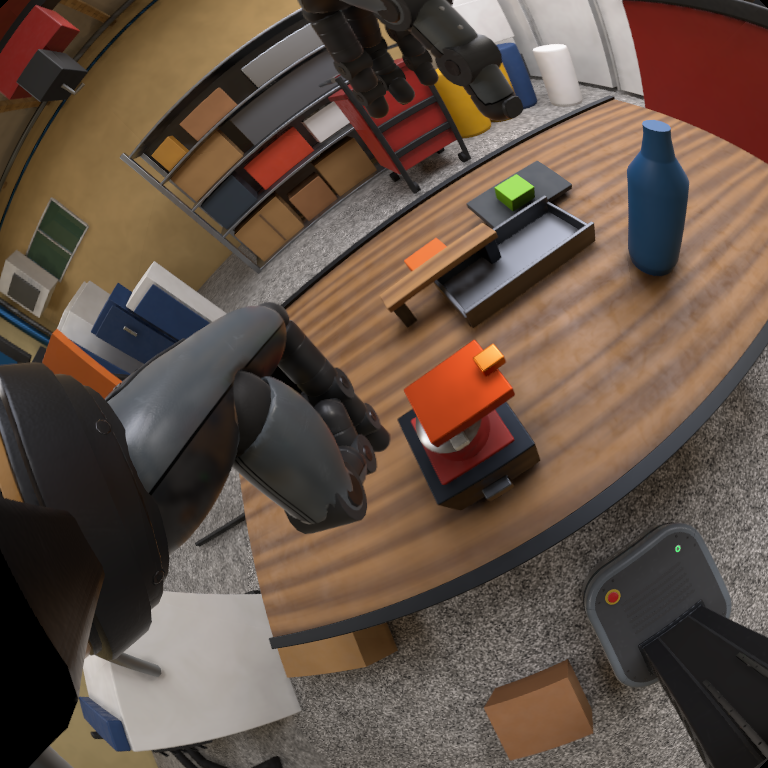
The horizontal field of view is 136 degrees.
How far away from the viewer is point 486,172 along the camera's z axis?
2.328 feet

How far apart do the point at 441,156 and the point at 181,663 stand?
4.01 metres

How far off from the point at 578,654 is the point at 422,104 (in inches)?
129.13

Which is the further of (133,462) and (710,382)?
(710,382)

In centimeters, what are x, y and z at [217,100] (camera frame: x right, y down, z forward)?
(-149.9, -255.3, 184.0)

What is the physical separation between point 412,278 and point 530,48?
457.6cm

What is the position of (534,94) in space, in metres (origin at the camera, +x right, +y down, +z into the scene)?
(1.580, -3.039, 2.165)

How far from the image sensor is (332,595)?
1.471 ft

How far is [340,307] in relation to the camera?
748 mm

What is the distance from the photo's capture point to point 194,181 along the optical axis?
2328mm

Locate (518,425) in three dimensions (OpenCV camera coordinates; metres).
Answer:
(0.150, 0.046, 0.339)

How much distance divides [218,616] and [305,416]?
1.74 meters

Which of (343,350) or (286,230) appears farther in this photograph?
(286,230)

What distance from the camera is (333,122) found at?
242.4 cm

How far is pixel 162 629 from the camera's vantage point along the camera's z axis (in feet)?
2.86

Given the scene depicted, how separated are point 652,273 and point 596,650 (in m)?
1.21

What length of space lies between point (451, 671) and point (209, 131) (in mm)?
4007

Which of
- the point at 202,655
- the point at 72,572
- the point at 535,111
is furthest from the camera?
the point at 535,111

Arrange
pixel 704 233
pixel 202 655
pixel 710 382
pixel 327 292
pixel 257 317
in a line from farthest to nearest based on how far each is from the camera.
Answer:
pixel 202 655 → pixel 327 292 → pixel 704 233 → pixel 710 382 → pixel 257 317

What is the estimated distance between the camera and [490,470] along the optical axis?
335mm

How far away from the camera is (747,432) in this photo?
26.32 inches

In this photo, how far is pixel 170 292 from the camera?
8.209 ft

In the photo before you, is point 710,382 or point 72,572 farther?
point 710,382
